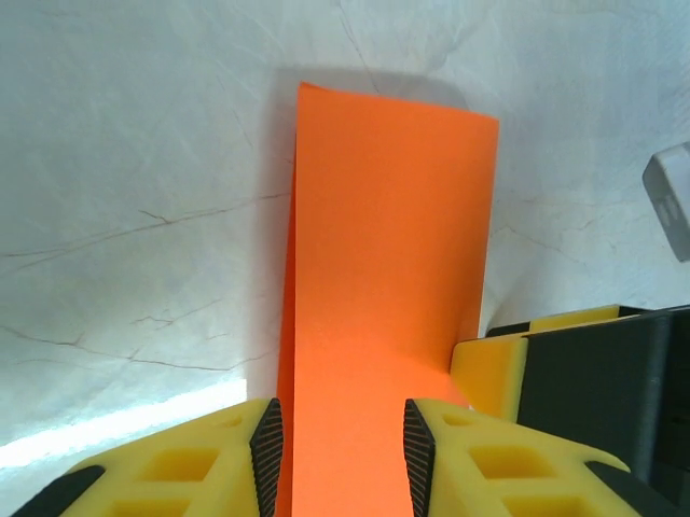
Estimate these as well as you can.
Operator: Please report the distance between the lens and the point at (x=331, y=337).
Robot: About 153 mm.
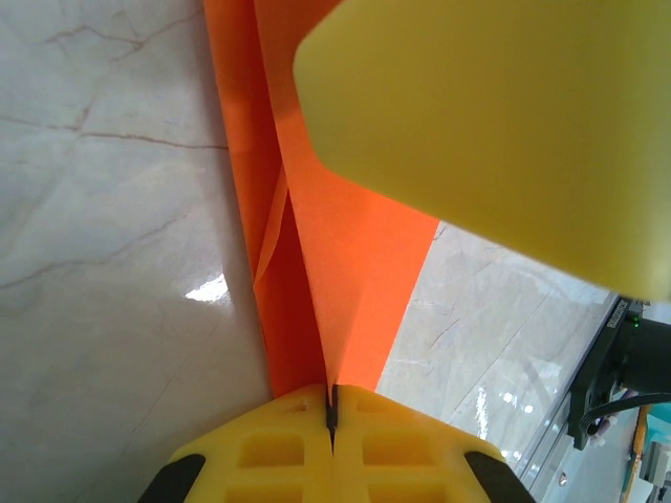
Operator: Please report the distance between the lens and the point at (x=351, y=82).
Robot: About 43 mm.
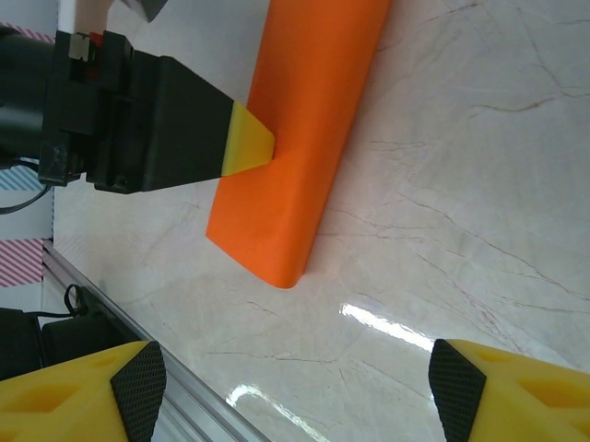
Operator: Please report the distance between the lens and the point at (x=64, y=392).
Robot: About 69 mm.
